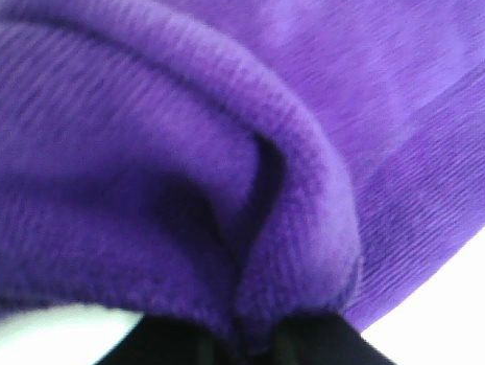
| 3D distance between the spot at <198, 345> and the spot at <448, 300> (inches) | 5.5 |
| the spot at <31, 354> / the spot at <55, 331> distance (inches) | 0.3 |
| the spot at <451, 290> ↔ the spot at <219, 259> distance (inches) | 4.6 |
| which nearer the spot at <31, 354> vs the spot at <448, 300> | spot at <31, 354> |
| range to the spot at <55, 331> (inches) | 4.9 |
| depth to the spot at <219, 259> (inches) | 4.1 |
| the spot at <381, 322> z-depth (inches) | 6.8 |
